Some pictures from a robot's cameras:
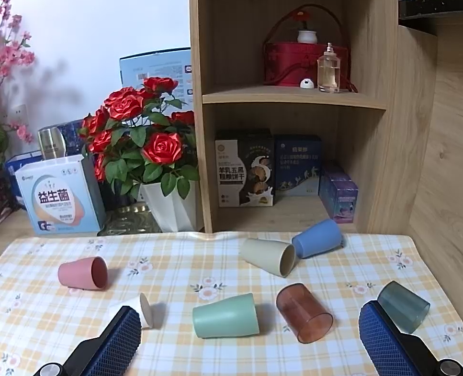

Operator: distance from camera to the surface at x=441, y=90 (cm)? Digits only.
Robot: 53.0
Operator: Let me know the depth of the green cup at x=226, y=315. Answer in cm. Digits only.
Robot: 44.1
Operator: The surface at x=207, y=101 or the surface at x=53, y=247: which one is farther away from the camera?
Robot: surface at x=53, y=247
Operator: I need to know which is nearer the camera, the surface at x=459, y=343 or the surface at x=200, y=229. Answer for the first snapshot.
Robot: surface at x=459, y=343
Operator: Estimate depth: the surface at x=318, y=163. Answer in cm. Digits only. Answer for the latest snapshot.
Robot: 95.5
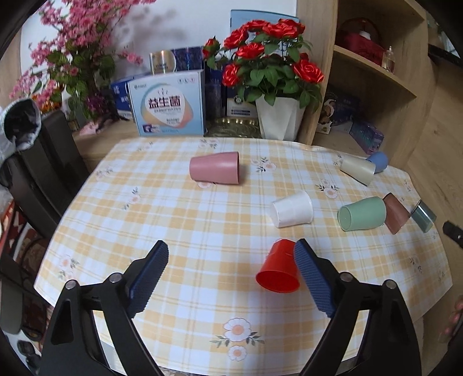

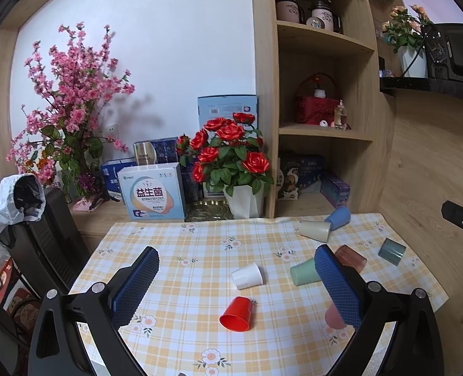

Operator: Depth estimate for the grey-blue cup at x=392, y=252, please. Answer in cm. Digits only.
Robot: 43.8
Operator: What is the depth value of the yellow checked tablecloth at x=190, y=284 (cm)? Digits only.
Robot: 47.0
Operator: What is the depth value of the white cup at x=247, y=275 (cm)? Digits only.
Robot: 43.8
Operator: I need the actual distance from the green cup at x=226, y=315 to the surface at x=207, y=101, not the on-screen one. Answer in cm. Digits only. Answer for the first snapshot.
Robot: 42.0
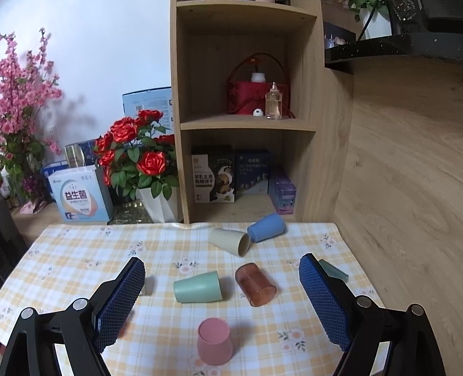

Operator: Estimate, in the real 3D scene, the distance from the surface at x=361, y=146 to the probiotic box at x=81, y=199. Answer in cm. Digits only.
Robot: 105.6
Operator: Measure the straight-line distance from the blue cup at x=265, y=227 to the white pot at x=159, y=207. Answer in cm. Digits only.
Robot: 35.9
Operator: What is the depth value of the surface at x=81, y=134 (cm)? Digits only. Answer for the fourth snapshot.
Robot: 88.5
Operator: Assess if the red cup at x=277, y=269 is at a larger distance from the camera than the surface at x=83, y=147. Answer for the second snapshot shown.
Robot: no
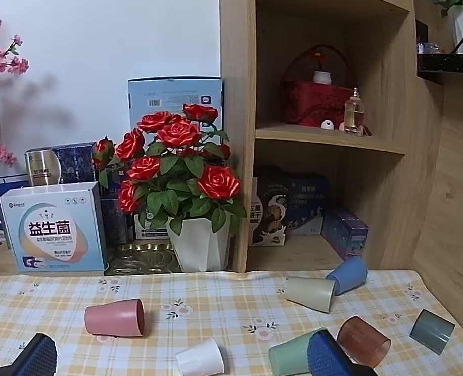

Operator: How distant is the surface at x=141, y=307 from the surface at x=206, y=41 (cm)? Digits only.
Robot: 79.4
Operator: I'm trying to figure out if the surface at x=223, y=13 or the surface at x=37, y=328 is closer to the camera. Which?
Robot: surface at x=37, y=328
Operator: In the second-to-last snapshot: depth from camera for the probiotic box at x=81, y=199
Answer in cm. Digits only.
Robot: 73.0
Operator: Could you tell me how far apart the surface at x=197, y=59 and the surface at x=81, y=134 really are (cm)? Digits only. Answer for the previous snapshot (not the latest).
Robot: 70.0
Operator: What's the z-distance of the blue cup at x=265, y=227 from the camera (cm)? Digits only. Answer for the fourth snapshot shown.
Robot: 64.7
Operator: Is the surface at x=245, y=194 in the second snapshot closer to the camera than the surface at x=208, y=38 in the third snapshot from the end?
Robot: yes
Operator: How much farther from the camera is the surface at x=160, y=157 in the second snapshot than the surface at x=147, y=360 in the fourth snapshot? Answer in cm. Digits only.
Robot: 18.6
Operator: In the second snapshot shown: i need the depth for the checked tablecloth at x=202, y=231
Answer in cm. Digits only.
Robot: 31.8
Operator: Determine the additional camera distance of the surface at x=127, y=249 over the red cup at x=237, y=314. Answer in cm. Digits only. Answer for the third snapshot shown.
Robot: 25.9
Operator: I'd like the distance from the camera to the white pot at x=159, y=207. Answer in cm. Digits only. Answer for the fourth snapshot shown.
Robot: 69.0
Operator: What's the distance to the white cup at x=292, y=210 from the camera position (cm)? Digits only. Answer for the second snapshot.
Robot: 29.8
